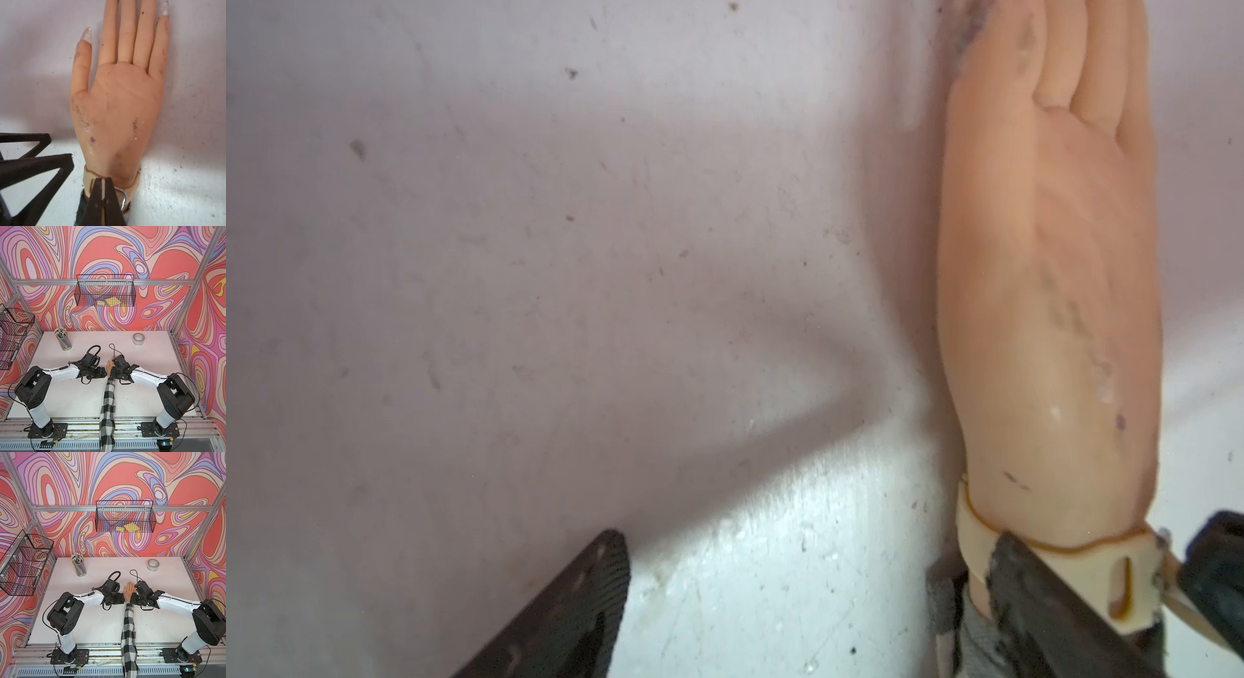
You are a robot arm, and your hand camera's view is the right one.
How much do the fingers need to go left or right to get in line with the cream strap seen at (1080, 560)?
0.067 m to the right

